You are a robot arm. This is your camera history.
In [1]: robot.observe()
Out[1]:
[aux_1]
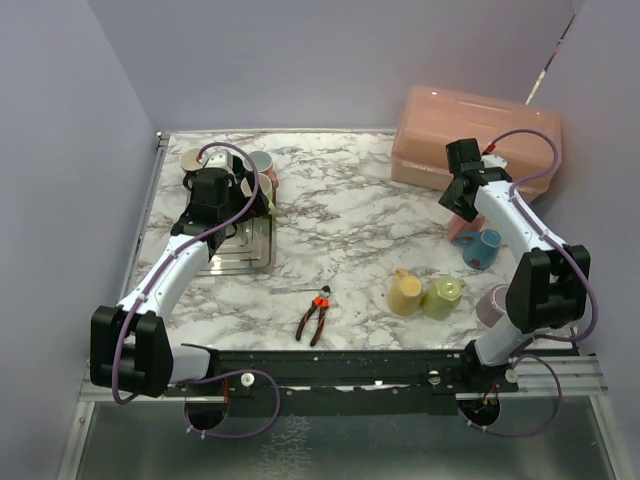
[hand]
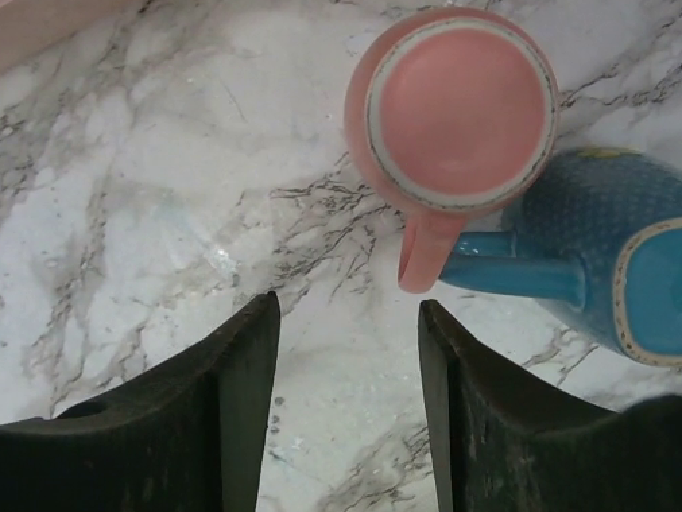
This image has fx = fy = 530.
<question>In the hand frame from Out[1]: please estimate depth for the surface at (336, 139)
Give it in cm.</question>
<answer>26.1 centimetres</answer>
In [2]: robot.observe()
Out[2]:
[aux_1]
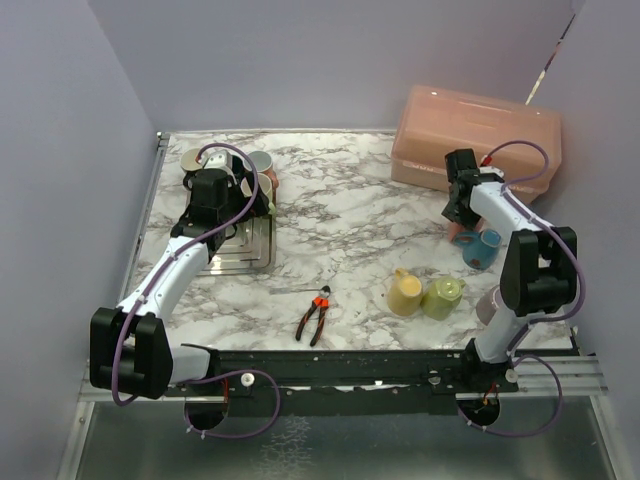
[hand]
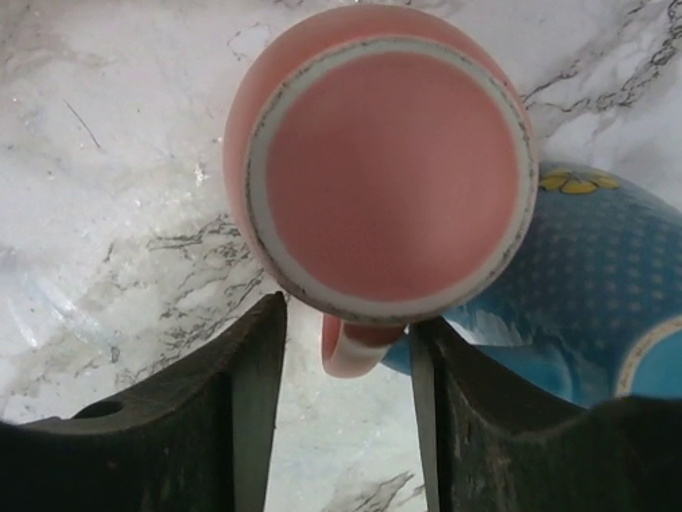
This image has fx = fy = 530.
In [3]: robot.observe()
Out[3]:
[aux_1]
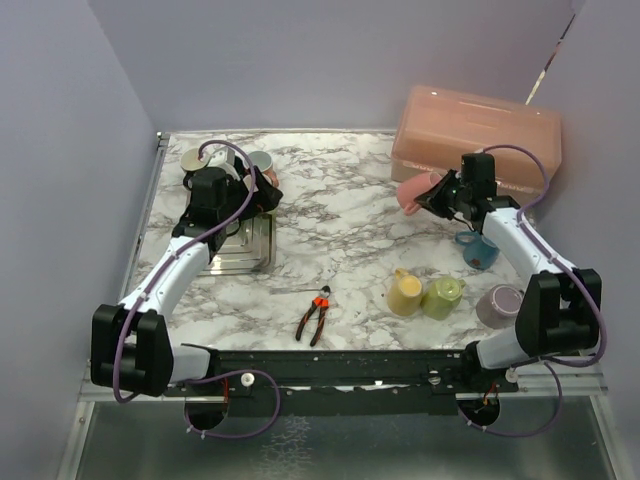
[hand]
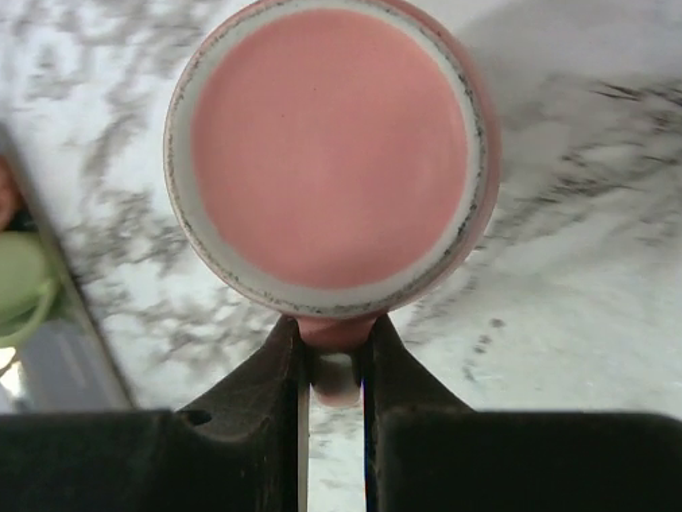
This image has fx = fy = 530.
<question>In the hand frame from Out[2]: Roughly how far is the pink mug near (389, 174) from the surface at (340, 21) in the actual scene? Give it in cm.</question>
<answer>3.1 centimetres</answer>
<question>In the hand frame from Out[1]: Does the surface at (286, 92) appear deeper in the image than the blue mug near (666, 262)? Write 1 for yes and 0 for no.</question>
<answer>1</answer>
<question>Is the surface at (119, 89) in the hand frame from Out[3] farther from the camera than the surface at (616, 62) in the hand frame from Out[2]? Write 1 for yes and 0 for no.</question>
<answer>1</answer>
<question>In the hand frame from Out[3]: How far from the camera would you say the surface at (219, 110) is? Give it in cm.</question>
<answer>10.0 centimetres</answer>
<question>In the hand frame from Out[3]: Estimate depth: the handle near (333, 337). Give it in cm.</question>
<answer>11.6 centimetres</answer>
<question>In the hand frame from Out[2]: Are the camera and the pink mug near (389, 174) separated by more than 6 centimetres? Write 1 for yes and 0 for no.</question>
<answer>1</answer>
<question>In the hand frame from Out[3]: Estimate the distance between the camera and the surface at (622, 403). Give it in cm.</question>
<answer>23.2 centimetres</answer>
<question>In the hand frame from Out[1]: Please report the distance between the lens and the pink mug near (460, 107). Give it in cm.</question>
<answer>15.4 centimetres</answer>
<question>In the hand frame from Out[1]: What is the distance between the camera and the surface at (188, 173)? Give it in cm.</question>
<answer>27.4 centimetres</answer>
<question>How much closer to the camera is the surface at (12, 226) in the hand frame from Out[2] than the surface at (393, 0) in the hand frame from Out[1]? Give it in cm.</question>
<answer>3.9 centimetres</answer>
